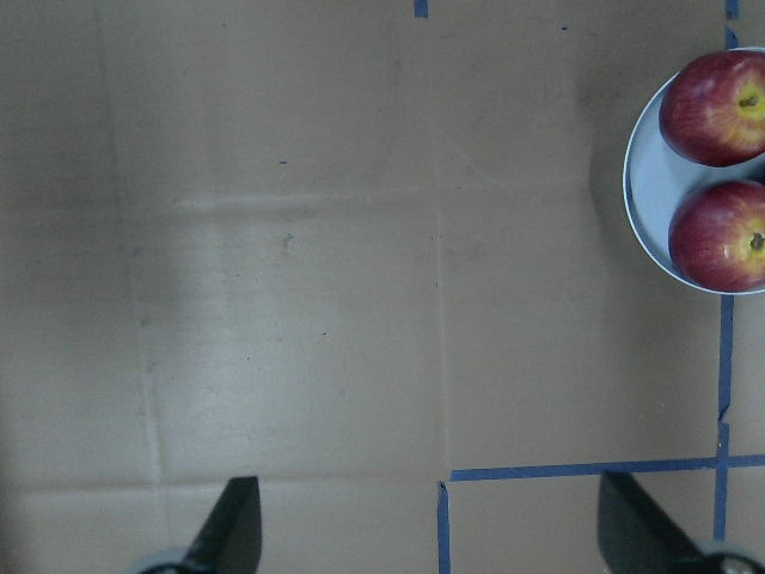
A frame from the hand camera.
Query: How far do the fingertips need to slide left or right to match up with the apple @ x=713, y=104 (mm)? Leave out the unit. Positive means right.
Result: +201
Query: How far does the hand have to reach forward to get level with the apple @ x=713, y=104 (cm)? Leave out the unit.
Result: 22.2
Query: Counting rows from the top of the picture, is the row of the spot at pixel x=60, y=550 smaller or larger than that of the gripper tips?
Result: larger
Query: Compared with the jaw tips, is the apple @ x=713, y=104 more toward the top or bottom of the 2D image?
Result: top
